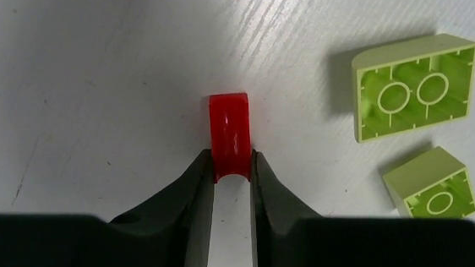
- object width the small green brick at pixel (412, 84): 4.8 cm
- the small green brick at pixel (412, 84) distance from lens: 12.7 cm
